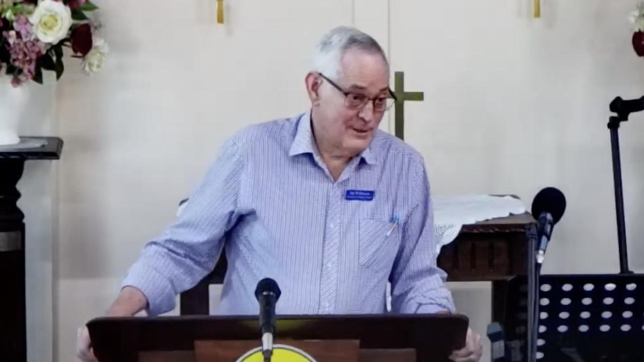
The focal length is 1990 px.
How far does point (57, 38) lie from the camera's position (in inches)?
240

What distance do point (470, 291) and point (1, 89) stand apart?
7.20ft

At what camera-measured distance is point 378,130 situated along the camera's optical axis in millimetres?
4695

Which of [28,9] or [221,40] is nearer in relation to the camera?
[28,9]

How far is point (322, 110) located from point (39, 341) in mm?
2908

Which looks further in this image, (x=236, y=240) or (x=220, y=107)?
(x=220, y=107)

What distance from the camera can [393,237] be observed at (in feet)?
14.8

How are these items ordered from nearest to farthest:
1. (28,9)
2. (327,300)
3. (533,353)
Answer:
(533,353) < (327,300) < (28,9)

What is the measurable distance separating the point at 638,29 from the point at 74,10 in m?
1.98

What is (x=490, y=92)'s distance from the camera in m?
7.50

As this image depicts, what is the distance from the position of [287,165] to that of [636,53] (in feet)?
10.4

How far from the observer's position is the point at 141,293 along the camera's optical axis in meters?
4.11

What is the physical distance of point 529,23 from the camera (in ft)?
24.5

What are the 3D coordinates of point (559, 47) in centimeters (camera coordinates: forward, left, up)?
(752, -90, 50)

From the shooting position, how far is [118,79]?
23.8 ft

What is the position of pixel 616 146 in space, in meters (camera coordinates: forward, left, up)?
(6.53, -0.96, 0.11)

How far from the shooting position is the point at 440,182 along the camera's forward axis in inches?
297

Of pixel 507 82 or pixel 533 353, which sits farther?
pixel 507 82

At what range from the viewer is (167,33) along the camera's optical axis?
7250mm

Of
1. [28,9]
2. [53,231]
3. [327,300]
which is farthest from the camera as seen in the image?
[53,231]

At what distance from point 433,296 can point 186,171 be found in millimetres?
3097

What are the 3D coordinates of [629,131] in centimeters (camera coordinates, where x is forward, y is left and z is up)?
(764, -118, 19)

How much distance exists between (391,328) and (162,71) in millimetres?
4322
